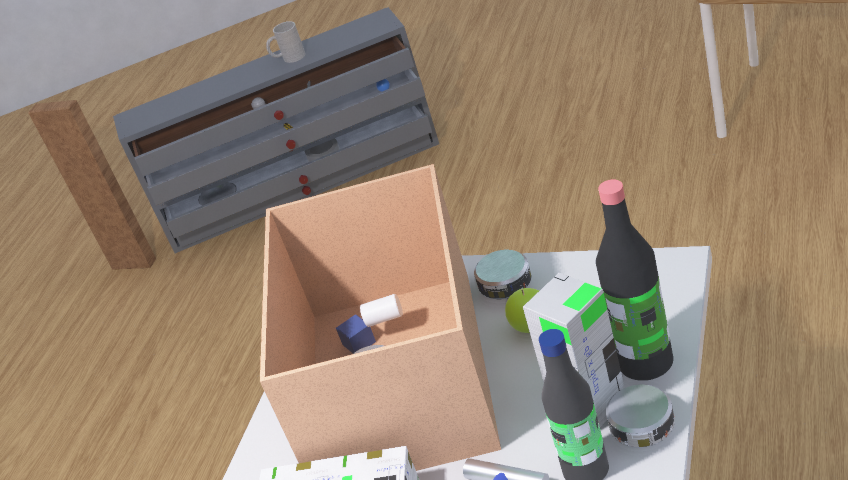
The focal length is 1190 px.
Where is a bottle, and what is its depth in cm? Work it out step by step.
Location: (632, 291)
Endpoints: (600, 285), (657, 274)
Apparent size = sqrt((657 - 600)**2 + (285 - 274)**2) = 58 px
Actual size ~ 7.4 cm
Distance = focal length * actual size / apparent size = 1190 * 7.4 / 58 = 151.8 cm
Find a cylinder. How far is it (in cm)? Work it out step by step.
Location: (381, 310)
Endpoints: (362, 316), (400, 304)
Apparent size = sqrt((400 - 362)**2 + (316 - 304)**2) = 40 px
Actual size ~ 6.0 cm
Distance = focal length * actual size / apparent size = 1190 * 6.0 / 40 = 178.5 cm
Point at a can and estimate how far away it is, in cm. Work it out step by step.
Location: (502, 274)
Endpoints: (476, 282), (528, 267)
Apparent size = sqrt((528 - 476)**2 + (282 - 267)**2) = 54 px
Actual size ~ 8.2 cm
Distance = focal length * actual size / apparent size = 1190 * 8.2 / 54 = 180.7 cm
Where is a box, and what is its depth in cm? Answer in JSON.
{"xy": [581, 334], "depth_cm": 147.5}
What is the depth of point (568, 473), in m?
1.494
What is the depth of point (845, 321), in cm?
272.2
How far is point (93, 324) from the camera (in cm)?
347.6
